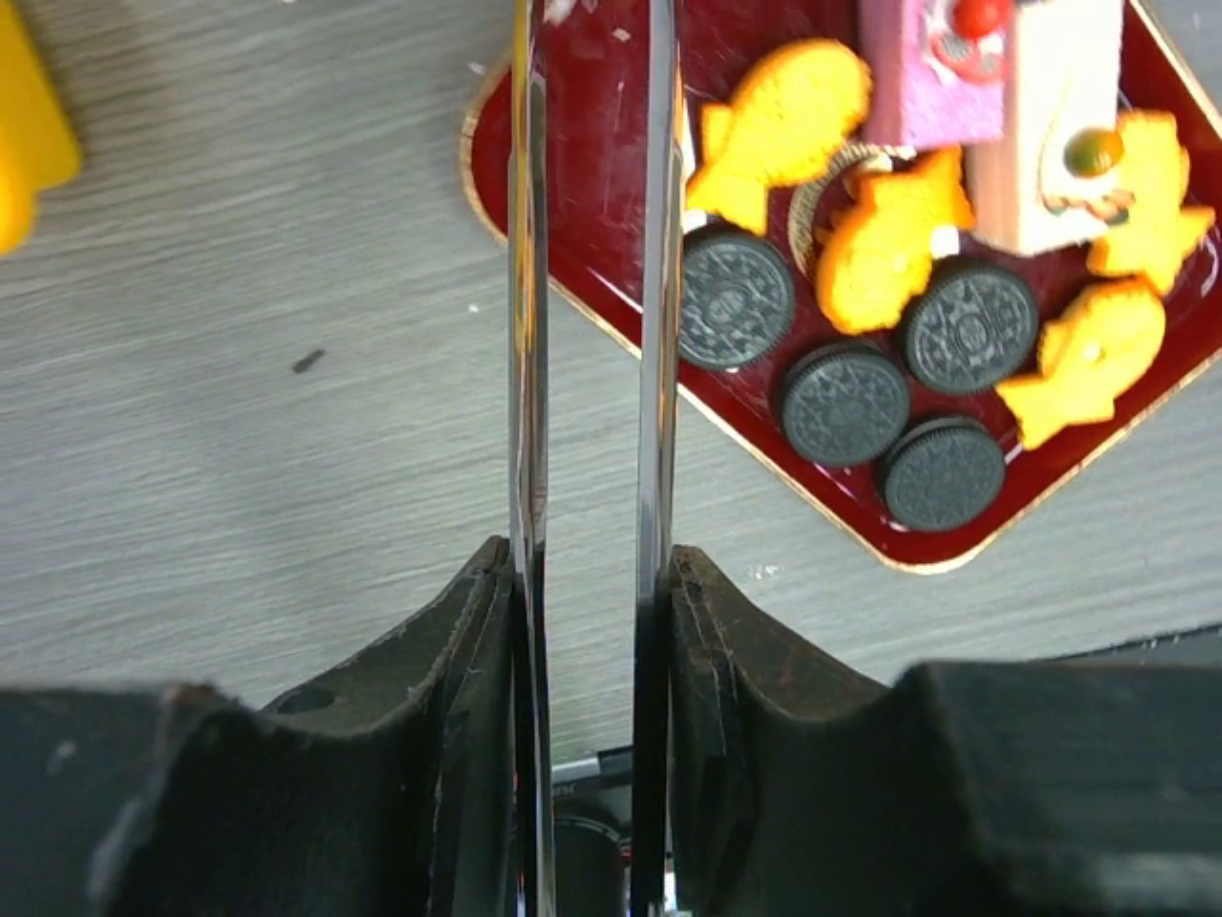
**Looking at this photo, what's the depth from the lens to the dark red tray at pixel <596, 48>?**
8.6 inches

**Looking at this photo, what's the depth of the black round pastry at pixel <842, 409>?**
10.3 inches

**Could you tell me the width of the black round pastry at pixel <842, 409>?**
1.8 inches

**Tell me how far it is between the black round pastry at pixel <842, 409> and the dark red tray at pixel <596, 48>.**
5.5 inches

